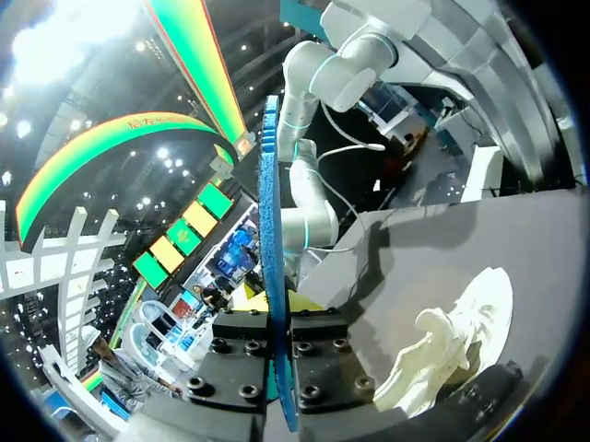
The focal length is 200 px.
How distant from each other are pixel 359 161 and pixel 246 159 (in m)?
1.578

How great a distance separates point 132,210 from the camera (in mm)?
4728

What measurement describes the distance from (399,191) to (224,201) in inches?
240.98

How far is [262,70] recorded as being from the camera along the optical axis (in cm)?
474.1

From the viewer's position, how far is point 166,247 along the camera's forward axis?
21.214 ft

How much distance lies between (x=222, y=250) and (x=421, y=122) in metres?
7.000

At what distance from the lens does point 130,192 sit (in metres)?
4.235

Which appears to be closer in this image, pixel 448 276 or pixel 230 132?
pixel 448 276

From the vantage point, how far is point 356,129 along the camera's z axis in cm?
246.3

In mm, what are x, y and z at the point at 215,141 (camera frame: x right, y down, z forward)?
(-2184, -2371, 5329)

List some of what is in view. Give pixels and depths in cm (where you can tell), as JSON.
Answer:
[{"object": "dark table", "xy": [521, 239]}, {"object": "white laced shoe", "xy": [454, 340]}, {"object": "blue insole", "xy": [269, 203], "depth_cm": 8.6}]

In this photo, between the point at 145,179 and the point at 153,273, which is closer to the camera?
the point at 145,179

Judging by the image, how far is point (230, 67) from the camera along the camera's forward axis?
12.758 feet

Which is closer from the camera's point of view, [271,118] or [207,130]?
[271,118]

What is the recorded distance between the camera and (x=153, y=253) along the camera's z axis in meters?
6.215

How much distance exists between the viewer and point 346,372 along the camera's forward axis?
0.176ft

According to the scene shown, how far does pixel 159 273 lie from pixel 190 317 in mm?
2114

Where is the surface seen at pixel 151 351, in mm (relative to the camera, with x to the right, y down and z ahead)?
(-4345, 4250, 4002)
